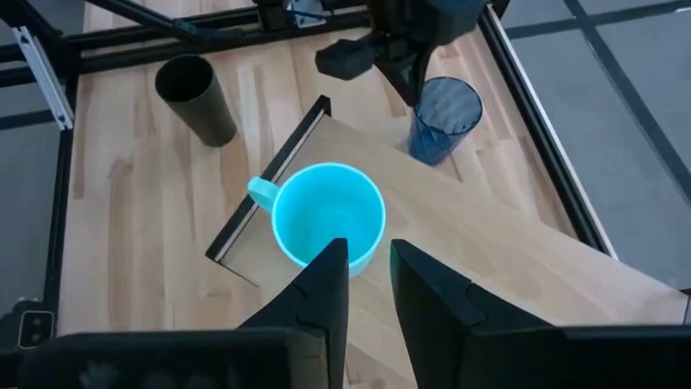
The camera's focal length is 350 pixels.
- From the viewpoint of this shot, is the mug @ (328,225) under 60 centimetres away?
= Yes.
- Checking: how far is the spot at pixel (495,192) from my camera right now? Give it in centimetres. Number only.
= 53.0
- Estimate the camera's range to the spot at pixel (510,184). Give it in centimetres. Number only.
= 53.4
